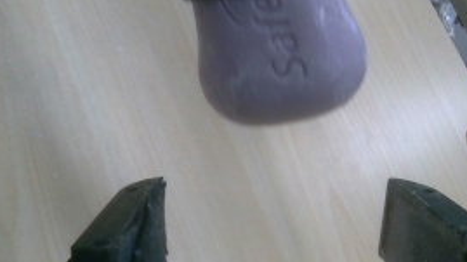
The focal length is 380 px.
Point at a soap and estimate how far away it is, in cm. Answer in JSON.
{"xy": [280, 49], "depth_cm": 10.0}
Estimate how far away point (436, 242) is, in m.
0.08
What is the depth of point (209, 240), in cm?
20.4
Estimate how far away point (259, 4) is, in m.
0.10
